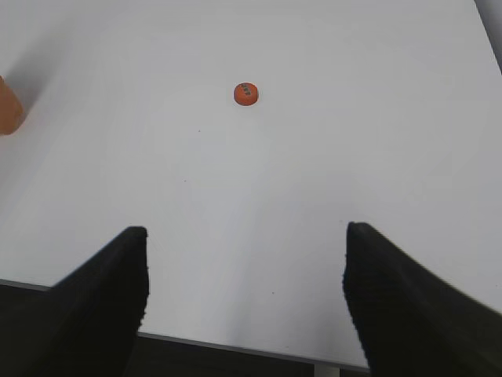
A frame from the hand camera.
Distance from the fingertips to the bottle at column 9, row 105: 41.9 cm.
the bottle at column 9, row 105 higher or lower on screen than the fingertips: Higher.
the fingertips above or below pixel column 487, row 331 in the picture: Above.
